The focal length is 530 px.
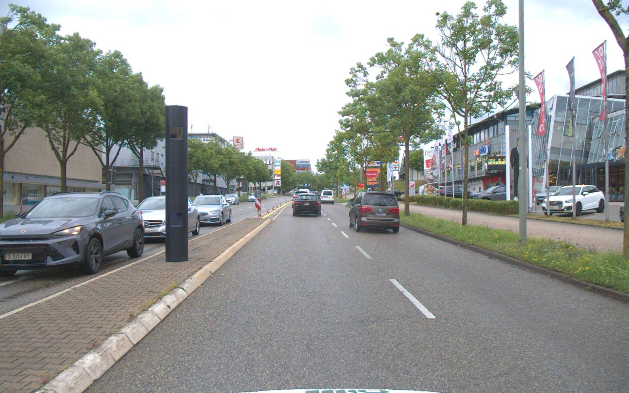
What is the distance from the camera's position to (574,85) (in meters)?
23.6

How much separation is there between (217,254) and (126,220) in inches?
83.1

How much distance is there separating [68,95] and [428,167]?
37339 mm

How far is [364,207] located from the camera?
20326mm

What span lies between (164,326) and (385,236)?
1390cm

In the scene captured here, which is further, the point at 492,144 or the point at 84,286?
the point at 492,144

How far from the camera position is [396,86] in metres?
28.4

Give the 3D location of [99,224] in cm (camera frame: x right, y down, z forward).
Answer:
(-426, 58, 1022)

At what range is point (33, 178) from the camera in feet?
173

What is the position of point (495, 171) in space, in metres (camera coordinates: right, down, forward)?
(24.31, -2.91, 73.13)

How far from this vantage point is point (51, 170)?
197 feet

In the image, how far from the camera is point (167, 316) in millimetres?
6390

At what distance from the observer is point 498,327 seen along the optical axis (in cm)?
616

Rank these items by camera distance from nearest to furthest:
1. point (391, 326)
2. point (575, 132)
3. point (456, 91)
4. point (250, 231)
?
point (391, 326)
point (250, 231)
point (456, 91)
point (575, 132)

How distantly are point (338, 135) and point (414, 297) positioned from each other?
136ft

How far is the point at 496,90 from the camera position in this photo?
64.4 feet

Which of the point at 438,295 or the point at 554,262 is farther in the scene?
the point at 554,262

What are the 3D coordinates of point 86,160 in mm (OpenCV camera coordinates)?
(-30510, -4116, 69215)

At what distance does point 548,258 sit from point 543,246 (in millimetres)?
2304

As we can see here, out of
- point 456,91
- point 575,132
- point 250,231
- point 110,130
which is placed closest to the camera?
point 250,231

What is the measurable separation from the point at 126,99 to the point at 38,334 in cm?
3099

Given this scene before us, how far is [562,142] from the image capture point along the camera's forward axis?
53.4m
